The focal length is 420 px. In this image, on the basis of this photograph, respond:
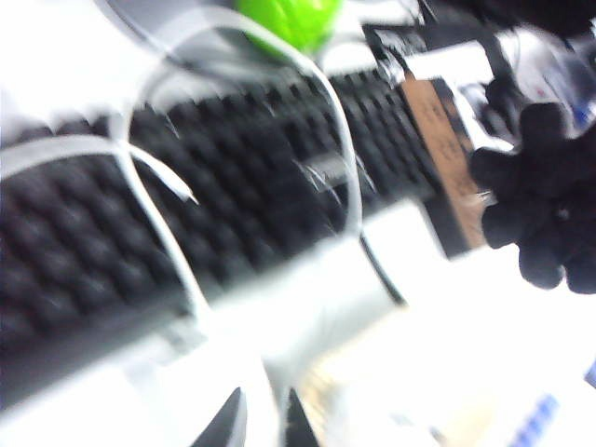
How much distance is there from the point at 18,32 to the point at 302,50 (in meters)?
0.195

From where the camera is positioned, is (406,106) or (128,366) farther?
(406,106)

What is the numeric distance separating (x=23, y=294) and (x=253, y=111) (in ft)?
0.585

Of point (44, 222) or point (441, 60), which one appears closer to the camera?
point (44, 222)

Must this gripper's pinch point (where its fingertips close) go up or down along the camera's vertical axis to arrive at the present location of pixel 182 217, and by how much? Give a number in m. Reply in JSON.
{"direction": "up", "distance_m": 0.042}

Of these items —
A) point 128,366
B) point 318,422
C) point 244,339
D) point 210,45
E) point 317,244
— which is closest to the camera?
point 318,422

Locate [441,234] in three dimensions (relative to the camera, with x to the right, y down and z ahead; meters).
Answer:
(0.131, 0.009, 0.407)

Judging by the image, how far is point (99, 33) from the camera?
11.60 inches

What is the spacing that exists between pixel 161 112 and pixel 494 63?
49.7cm

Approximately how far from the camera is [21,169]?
0.671ft

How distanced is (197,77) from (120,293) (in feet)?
0.596

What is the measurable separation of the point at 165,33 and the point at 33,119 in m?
0.114

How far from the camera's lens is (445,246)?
40.6 centimetres

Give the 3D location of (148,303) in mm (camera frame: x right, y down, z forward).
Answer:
(-82, 41, 220)

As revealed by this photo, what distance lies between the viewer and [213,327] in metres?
0.235

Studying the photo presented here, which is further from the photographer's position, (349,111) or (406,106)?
(406,106)

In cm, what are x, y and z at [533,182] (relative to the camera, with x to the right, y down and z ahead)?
(10.1, -1.9, 19.0)

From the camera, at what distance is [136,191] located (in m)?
0.230

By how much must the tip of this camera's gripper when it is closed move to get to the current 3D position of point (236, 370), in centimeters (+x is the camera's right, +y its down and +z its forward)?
(-2.9, 4.2, 13.7)

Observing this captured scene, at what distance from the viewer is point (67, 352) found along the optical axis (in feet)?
0.640

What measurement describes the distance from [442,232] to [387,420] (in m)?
0.247

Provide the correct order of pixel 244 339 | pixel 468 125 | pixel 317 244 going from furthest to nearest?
pixel 468 125
pixel 317 244
pixel 244 339

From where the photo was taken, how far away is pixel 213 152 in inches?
10.47

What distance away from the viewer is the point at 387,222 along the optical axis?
382 millimetres

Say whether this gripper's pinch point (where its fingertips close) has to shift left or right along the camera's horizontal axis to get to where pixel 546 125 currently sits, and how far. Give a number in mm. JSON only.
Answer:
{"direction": "right", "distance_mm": 111}

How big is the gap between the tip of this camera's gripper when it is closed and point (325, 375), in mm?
142

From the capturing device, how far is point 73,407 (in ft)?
0.699
